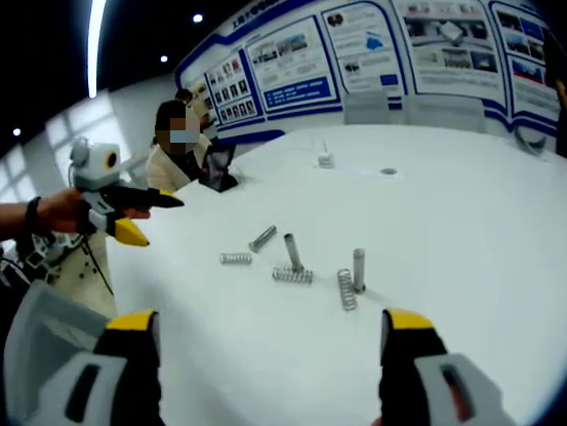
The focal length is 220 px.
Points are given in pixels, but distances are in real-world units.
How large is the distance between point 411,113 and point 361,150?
0.472 metres

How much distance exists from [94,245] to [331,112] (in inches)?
157.05

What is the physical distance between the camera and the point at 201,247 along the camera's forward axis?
1.258 feet

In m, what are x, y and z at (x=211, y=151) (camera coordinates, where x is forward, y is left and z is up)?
(0.714, 0.253, 0.220)

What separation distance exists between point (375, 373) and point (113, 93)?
5.118 m

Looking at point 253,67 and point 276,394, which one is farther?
point 253,67

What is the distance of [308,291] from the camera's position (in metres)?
0.247

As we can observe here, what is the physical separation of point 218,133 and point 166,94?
1756 mm

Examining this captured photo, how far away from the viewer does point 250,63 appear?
2.420m

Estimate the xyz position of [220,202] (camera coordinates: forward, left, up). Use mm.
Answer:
(546, 163, 27)

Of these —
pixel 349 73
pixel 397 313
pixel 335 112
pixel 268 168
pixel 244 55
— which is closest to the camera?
pixel 397 313

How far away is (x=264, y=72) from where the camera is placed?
240.3 cm

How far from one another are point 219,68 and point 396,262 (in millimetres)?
3689

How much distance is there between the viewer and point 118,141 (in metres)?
3.191

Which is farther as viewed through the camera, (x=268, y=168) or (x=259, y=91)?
(x=259, y=91)

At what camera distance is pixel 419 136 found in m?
0.667

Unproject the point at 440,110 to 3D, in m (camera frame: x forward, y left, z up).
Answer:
(0.695, -0.714, 0.455)

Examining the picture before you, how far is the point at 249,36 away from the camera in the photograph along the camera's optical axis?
214.3 centimetres

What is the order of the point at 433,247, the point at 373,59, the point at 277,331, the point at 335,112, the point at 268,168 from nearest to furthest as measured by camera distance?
the point at 277,331, the point at 433,247, the point at 268,168, the point at 373,59, the point at 335,112

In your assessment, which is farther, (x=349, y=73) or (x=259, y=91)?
(x=259, y=91)

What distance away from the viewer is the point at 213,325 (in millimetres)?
226

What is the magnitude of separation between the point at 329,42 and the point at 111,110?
4120mm

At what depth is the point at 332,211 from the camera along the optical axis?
38.2 cm
